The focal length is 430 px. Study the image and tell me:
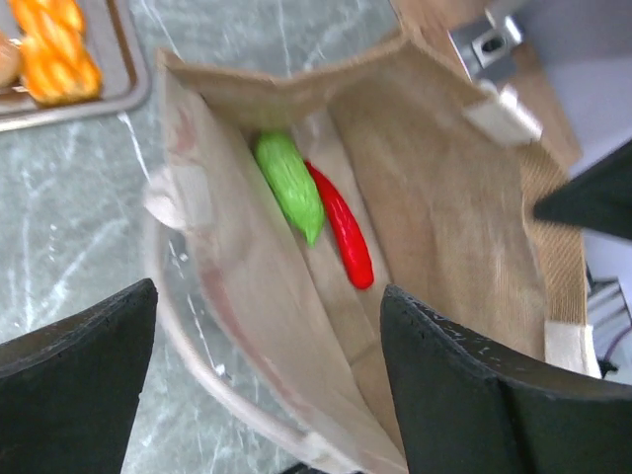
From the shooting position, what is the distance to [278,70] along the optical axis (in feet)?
1.718

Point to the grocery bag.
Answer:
(451, 178)

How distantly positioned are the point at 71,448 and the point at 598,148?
2.691ft

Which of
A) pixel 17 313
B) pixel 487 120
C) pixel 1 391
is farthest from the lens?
pixel 17 313

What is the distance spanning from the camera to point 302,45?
542 millimetres

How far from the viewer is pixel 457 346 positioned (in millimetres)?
92

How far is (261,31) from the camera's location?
0.520 m

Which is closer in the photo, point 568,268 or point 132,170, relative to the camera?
point 568,268

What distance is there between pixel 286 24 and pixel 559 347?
0.466 metres

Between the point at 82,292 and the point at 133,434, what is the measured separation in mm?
148

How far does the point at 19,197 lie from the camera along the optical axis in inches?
15.19

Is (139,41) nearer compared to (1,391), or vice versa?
(1,391)

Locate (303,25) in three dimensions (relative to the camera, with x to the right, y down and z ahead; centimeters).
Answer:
(-1.7, -27.2, 54.7)

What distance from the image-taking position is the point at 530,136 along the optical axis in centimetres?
26.3

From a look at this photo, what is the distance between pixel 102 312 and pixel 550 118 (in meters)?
0.765

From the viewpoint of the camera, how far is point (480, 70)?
64.6 cm

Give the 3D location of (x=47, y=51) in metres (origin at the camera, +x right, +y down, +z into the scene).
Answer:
(-0.259, -0.179, 0.391)

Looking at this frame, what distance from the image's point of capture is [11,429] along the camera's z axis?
0.065 m
